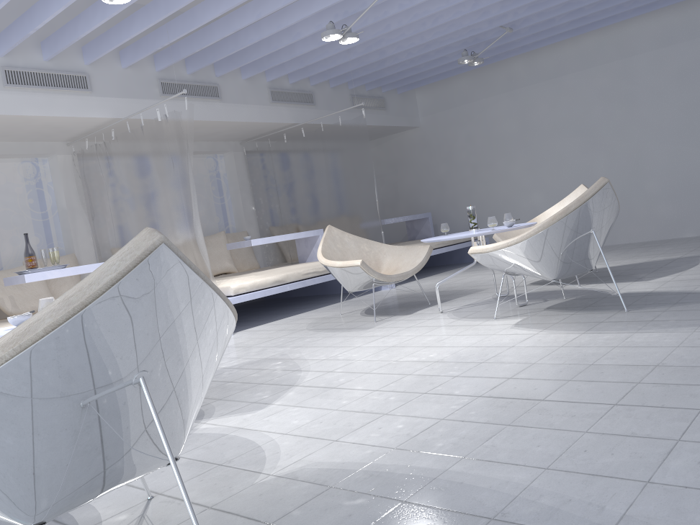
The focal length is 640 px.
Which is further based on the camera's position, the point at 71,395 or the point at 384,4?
the point at 384,4

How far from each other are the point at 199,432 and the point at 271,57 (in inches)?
190

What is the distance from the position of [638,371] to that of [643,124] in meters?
5.81

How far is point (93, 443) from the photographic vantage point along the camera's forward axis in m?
1.27

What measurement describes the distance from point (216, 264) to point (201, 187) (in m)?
1.05

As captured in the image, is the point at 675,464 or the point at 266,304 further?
the point at 266,304

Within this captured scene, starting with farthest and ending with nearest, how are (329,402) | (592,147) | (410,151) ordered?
(410,151)
(592,147)
(329,402)

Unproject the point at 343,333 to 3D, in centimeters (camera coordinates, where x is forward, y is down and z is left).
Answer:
(435, 49, 4)

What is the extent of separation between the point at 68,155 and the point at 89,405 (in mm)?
5787

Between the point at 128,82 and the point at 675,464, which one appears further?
the point at 128,82

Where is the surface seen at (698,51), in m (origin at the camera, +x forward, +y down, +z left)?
(6.86, -2.27, -3.76)

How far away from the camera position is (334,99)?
7909 millimetres

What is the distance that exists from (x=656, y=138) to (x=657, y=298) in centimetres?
419

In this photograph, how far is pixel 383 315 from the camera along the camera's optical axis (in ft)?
16.2

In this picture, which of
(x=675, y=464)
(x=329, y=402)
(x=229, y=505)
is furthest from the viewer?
(x=329, y=402)

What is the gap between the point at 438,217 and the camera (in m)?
9.30

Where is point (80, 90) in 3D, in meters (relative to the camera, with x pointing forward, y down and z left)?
(5.44, -1.46, 2.29)

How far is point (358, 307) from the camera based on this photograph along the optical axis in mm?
5633

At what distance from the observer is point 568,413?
80.3 inches

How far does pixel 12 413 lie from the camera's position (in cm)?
113

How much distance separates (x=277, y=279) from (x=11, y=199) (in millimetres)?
2757

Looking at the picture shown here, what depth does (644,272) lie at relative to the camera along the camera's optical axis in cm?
493

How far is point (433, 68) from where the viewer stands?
25.3ft
